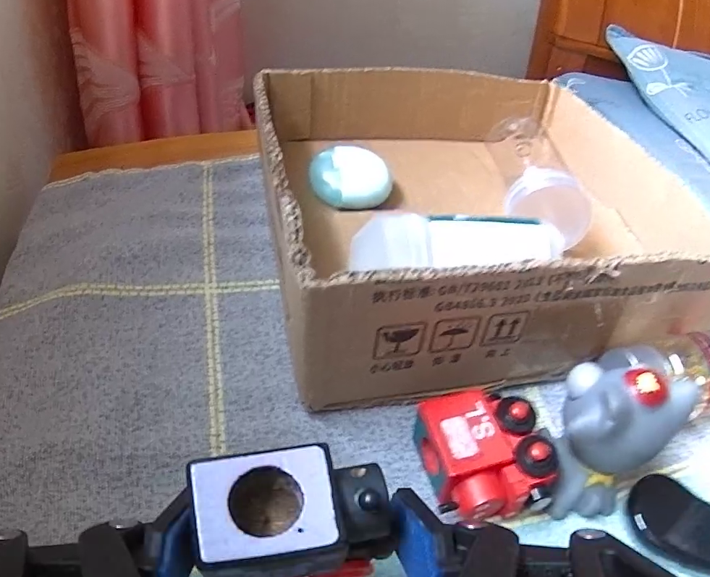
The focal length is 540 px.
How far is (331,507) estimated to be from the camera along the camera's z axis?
112 millimetres

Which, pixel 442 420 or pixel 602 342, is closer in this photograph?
pixel 442 420

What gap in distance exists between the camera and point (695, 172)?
0.82 metres

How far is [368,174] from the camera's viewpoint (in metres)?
0.33

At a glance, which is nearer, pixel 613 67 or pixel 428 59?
pixel 613 67

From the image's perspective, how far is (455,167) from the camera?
0.40m

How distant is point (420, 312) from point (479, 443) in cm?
5.7

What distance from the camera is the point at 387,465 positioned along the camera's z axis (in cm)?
22.3

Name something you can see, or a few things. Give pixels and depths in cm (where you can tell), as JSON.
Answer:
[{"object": "black toy train car", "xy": [267, 510], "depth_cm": 11.6}, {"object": "teal oval case", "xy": [349, 175], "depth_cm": 32.7}, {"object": "open cardboard box", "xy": [516, 312], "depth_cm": 22.0}, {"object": "pink curtain", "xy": [155, 14], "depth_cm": 45.7}, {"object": "red toy train", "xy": [480, 455], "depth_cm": 19.9}, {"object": "clear jar", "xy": [549, 198]}]

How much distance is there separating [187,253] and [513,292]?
0.19m

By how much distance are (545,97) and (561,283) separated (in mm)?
281

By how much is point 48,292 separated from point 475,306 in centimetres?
22.9

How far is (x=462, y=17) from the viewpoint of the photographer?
3.913ft

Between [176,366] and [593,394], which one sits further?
[176,366]

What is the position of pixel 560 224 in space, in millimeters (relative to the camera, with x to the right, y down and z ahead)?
(120, -40, 299)

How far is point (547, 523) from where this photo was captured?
0.681 ft

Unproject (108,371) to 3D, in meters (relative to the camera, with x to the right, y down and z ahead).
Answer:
(-0.119, 0.038, 0.238)

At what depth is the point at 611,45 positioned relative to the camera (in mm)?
1078
